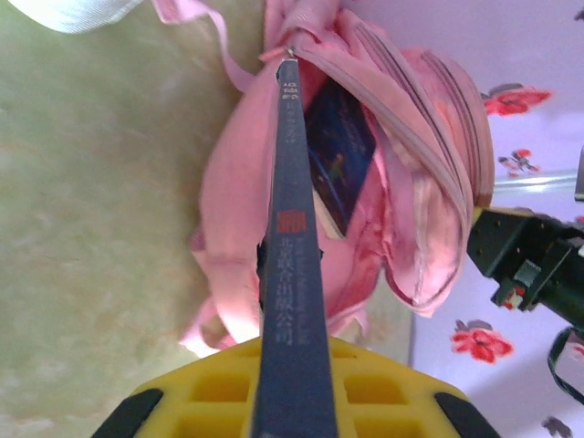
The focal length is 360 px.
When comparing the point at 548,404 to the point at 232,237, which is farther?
the point at 548,404

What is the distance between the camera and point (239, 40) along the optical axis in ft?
1.244

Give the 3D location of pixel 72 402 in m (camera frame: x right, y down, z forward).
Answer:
(-0.144, 0.121, 0.232)

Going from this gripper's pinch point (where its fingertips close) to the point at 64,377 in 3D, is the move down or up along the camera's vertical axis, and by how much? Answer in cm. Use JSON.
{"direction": "down", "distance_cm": 7.3}

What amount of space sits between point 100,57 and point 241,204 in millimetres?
148

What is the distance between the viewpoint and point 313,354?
6.1 centimetres

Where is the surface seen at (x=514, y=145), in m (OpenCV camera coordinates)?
(0.450, -0.148, 0.720)

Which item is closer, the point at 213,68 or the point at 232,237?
the point at 232,237

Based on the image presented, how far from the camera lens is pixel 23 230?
21.5cm

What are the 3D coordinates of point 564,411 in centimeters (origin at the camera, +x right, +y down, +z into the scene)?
(50.0, 35.4, 65.3)

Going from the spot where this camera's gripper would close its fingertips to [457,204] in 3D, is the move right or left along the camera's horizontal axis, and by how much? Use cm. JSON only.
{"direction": "right", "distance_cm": 12.4}

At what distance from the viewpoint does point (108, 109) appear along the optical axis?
261 mm

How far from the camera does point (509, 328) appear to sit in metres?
0.745

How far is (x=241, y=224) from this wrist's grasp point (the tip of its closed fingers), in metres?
0.200

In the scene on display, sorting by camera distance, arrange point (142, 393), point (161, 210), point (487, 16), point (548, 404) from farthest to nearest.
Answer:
point (548, 404)
point (487, 16)
point (161, 210)
point (142, 393)

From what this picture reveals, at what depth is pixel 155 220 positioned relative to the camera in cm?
29.0

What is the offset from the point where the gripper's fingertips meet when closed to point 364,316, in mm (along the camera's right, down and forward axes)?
(120, 133, 502)

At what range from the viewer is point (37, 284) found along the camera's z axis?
21.9cm

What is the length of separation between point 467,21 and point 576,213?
521mm

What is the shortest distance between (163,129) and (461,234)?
25.7cm

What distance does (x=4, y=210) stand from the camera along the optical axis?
20.8 cm

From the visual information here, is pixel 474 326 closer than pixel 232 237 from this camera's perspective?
No

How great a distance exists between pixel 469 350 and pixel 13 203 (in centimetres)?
83.8

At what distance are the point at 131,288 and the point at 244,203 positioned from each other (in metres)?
0.107

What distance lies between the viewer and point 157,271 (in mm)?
289

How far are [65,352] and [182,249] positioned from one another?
112mm

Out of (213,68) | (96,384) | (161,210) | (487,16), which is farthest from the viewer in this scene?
(487,16)
